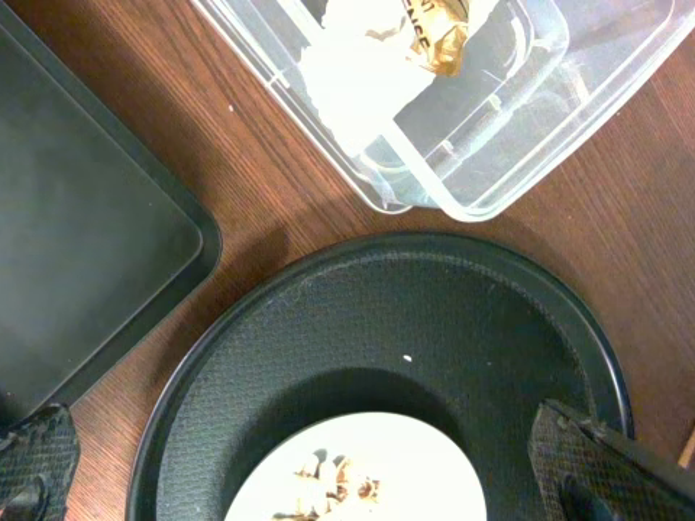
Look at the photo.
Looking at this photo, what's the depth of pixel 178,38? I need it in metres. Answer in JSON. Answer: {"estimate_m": 0.268}
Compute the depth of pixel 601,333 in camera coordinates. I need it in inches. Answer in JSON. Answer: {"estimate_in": 14.1}
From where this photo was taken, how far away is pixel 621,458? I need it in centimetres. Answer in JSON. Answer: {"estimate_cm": 7.3}
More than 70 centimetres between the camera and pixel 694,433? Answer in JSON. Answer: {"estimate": false}
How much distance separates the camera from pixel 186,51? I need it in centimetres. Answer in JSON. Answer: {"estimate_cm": 27.0}
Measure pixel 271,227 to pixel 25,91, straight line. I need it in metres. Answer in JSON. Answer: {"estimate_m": 0.157}
